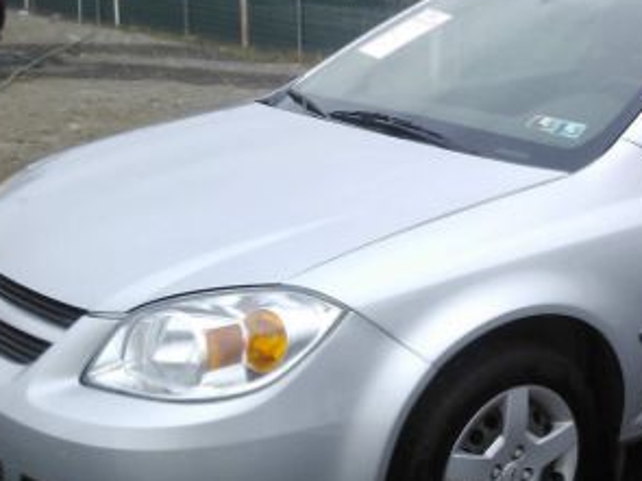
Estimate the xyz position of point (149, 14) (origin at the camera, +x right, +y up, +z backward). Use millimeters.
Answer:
(-2388, 3176, -18001)

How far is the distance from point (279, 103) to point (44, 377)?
1.72 meters

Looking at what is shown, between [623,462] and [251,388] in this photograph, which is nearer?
[251,388]

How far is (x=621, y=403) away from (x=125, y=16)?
16.1m

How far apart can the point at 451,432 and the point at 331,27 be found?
12235mm

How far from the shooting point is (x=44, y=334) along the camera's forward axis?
117 inches

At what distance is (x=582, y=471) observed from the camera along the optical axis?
10.7 feet

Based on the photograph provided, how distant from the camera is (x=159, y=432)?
268 centimetres

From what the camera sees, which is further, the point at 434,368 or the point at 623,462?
the point at 623,462

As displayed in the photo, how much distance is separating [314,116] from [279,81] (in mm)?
9038

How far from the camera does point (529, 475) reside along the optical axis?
315 centimetres

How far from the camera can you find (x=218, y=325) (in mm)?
2771

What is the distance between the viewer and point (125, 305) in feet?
9.36

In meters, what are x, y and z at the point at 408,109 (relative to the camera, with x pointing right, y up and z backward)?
(0.27, 0.40, -3.85)

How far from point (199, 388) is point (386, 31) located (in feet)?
6.83

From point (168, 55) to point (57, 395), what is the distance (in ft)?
41.7

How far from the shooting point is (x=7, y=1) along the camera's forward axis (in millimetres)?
21984

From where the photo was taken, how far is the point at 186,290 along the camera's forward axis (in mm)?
2828

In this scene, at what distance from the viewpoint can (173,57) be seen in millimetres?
14983

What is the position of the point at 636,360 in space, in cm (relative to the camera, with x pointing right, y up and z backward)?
(85, -32, -329)
